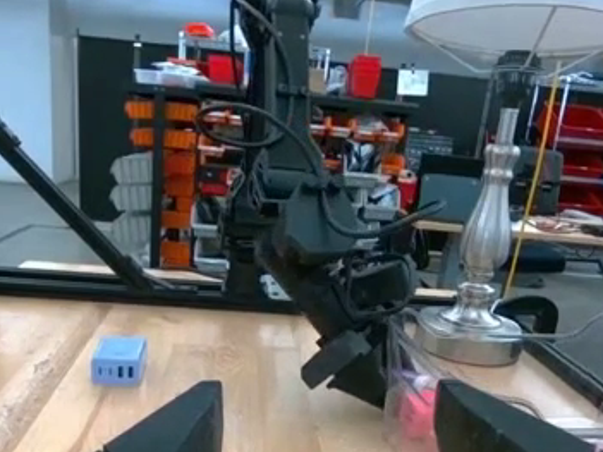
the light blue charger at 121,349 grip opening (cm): 5
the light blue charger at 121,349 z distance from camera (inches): 21
